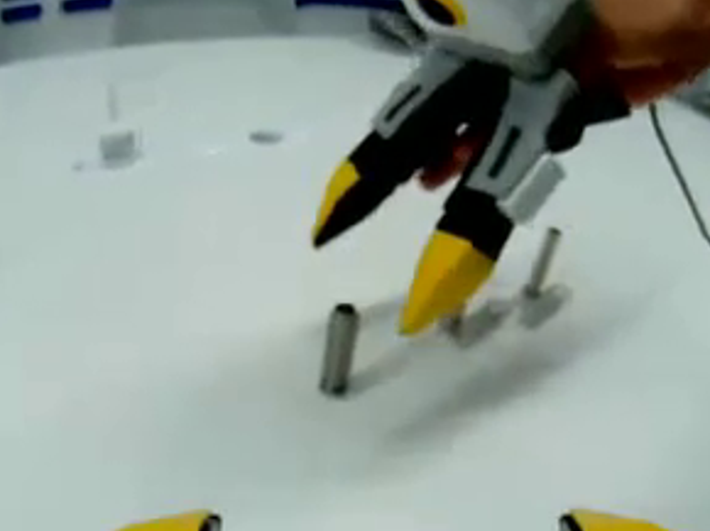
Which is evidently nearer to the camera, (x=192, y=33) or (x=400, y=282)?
(x=400, y=282)

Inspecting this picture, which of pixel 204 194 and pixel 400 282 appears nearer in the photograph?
pixel 400 282

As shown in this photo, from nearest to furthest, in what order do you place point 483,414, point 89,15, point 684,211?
point 483,414
point 684,211
point 89,15

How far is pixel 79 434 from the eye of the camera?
0.23 meters

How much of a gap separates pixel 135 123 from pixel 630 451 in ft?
1.92

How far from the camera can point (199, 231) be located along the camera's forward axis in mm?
390

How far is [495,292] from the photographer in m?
0.38

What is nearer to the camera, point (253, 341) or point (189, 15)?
point (253, 341)

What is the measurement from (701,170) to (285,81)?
76.6 centimetres

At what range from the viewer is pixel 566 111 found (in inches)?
7.97

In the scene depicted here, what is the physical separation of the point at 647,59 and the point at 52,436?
34.4 centimetres

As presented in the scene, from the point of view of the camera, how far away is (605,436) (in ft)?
0.88

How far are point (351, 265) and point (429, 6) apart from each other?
216 millimetres

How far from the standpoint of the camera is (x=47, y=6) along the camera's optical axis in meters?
1.57

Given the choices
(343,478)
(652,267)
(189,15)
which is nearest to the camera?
(343,478)

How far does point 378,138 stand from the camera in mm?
262

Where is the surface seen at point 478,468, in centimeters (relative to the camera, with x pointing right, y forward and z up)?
(6.2, 24.5, -10.3)

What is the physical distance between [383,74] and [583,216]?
526 millimetres

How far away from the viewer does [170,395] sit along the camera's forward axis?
0.26 m

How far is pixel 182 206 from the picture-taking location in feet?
1.37

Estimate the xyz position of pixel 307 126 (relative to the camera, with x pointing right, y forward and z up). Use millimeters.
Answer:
(-58, 612, 168)

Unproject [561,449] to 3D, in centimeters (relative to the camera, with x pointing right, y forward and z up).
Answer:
(11.4, 26.0, -10.2)

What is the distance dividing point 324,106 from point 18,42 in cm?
168.4
